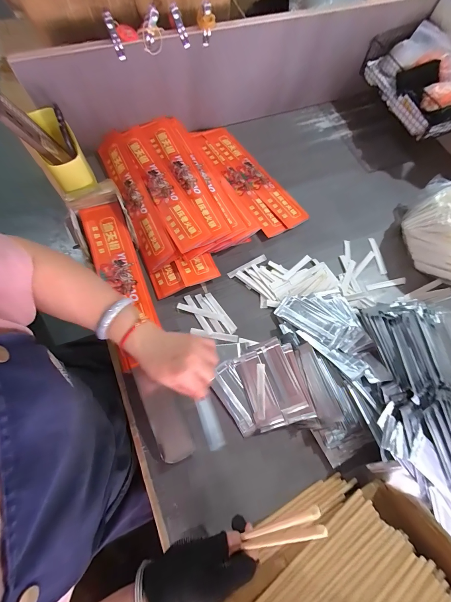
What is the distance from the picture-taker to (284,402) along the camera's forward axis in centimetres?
45.1

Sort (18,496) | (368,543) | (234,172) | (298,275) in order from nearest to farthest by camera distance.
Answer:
(18,496) < (368,543) < (298,275) < (234,172)

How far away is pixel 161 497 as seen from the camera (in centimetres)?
41.8

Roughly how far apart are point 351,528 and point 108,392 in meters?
0.430

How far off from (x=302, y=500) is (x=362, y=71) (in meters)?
0.980

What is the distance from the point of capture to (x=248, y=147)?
0.697 metres

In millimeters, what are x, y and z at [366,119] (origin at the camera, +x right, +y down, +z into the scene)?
(382, -493, 727)

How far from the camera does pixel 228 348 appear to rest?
1.655 feet

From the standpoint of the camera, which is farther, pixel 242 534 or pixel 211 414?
pixel 211 414

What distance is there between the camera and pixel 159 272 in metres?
0.541

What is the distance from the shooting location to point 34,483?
0.724 ft

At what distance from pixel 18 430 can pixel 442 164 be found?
0.939 m

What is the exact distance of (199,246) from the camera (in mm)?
529

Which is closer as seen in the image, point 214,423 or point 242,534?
point 242,534

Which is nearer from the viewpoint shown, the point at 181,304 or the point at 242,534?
the point at 242,534

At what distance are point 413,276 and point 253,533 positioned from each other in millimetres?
563

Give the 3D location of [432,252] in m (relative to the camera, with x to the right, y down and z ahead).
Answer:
(0.410, -0.096, 0.532)

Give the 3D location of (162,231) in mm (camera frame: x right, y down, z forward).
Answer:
(-126, -139, 538)

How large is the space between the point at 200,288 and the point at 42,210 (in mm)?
1248

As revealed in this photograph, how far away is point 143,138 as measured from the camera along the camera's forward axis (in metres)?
0.609

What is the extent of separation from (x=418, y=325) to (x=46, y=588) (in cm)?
58.4

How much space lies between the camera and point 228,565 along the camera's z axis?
306 mm

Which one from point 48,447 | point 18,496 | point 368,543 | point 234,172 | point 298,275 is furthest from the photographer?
point 234,172
